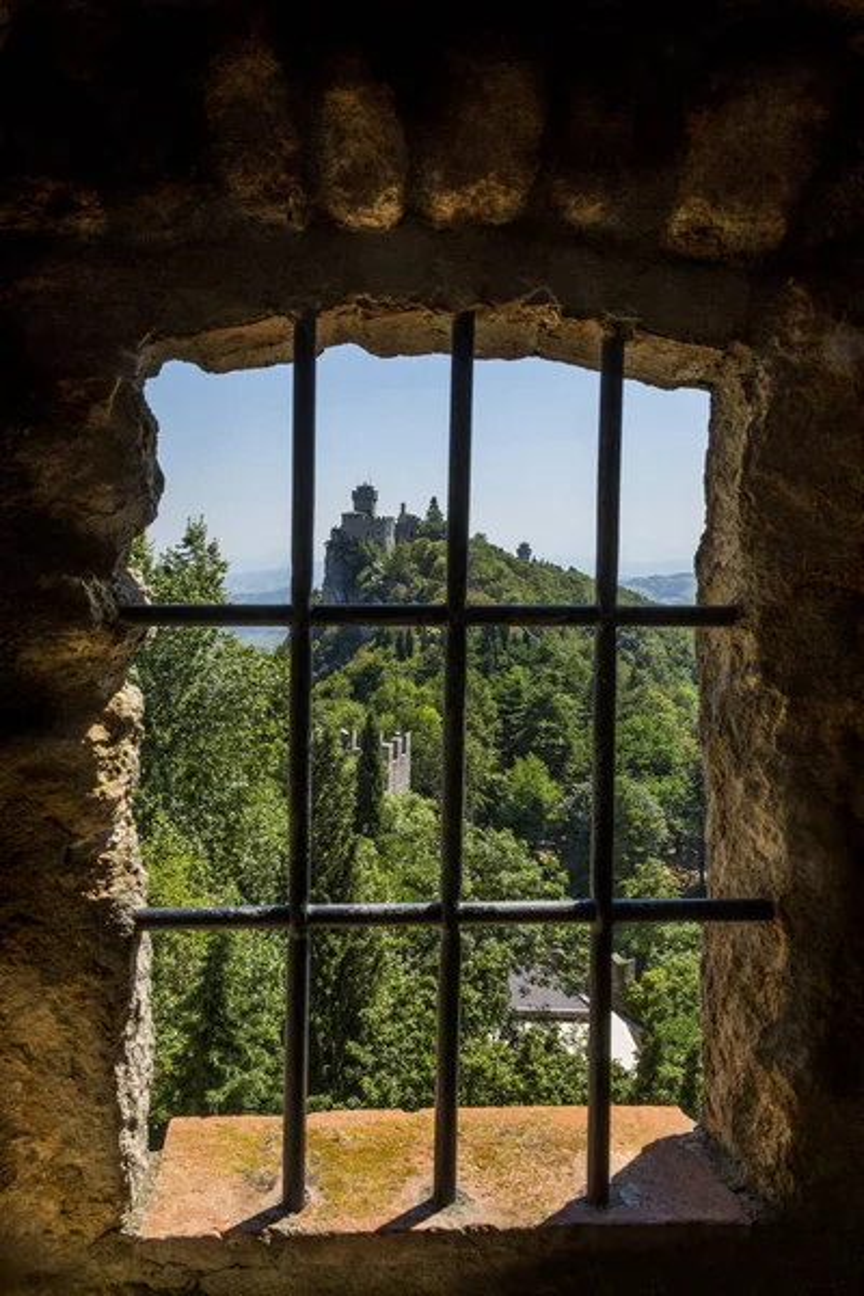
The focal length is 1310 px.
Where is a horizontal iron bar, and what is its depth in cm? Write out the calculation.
Position in the image: (463, 912)
Endpoints: (135, 921), (770, 912)
Apparent span = √((770 − 135)² + (921 − 912)²) = 635 px
Physical span ≈ 71.6 cm
Depth = focal length × physical span ÷ apparent span = 1310 × 71.6 ÷ 635 = 147.7 cm
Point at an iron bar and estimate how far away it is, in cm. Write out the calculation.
Position in the image: (297, 774)
Endpoints: (297, 1208), (309, 314)
Apparent span = √((309 − 297)² + (1208 − 314)²) = 894 px
Physical span ≈ 99.2 cm
Depth = focal length × physical span ÷ apparent span = 1310 × 99.2 ÷ 894 = 145.4 cm
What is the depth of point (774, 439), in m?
1.441
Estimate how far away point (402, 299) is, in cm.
143.2
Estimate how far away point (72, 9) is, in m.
1.354
